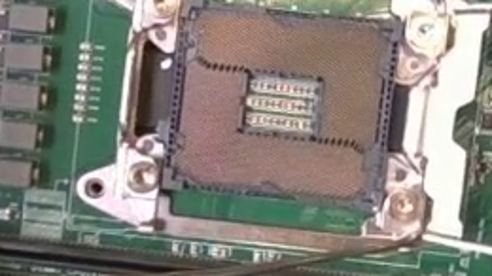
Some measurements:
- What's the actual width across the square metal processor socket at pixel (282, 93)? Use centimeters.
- 5.8 centimeters.
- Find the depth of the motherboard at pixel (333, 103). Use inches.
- 7.9 inches.
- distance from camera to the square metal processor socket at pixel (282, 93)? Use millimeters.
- 203 millimeters.
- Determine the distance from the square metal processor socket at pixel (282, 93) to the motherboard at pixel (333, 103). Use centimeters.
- 1.4 centimeters.
